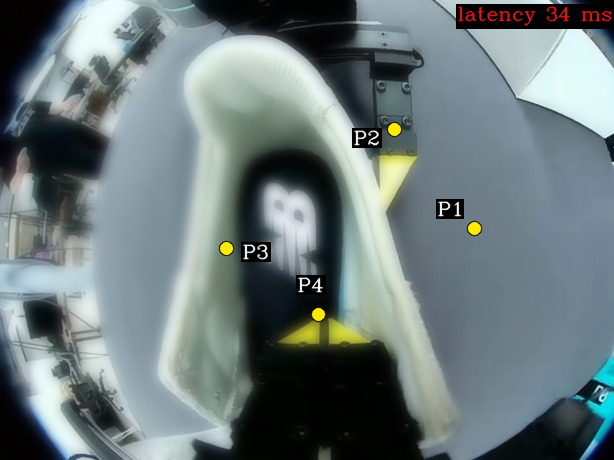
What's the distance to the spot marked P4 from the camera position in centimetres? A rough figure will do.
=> 11
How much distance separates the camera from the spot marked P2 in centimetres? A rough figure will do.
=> 10
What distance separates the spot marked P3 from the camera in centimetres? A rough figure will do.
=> 10
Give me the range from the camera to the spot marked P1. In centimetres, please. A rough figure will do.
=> 12
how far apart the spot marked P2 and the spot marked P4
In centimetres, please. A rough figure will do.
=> 11
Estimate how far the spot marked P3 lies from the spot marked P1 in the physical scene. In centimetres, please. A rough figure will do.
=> 16
